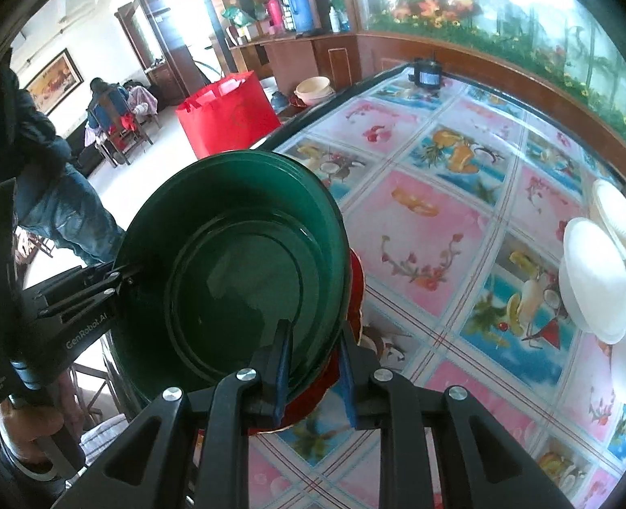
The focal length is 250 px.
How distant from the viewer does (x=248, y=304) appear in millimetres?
168

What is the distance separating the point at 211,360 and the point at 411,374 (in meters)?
0.15

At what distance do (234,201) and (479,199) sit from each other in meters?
0.25

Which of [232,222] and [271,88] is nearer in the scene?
[232,222]

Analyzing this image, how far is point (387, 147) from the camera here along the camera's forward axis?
290 mm

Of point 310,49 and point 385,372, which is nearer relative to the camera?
point 385,372

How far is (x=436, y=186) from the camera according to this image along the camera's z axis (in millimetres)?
243

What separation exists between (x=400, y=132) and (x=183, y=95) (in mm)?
3763

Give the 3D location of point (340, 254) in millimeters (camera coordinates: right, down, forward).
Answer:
(12, 0, 111)

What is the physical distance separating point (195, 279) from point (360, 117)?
327 mm

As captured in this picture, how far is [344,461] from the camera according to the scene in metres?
0.13

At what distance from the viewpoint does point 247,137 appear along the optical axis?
1.918 ft

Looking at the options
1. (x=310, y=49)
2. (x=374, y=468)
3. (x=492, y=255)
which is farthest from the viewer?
(x=310, y=49)

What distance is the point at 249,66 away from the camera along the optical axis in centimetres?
152.4

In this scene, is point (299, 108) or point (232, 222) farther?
point (299, 108)

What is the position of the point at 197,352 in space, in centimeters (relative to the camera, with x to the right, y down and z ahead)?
(-8.7, 7.3, 16.2)

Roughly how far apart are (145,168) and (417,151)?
8.563ft

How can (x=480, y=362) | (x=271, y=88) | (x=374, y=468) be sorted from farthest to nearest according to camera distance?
(x=271, y=88) > (x=480, y=362) > (x=374, y=468)

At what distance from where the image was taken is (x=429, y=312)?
0.18 meters

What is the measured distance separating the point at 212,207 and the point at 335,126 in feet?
0.81

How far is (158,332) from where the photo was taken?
15.8 centimetres

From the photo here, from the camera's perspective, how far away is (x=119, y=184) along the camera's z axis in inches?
79.28

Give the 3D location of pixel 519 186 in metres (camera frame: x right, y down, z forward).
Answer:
(0.258, -0.089, 0.224)
